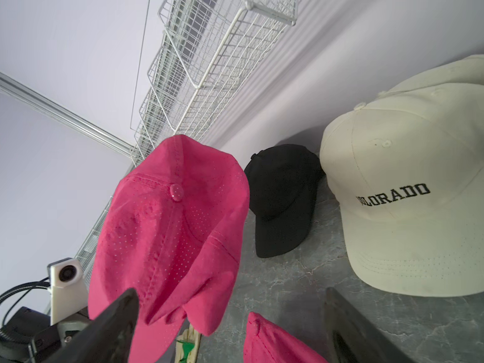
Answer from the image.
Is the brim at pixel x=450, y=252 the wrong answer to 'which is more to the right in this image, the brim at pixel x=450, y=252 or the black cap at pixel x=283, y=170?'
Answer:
No.
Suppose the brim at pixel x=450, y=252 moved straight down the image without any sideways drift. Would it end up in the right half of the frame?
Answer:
Yes.
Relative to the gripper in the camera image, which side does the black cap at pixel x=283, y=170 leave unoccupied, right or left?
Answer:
Left.
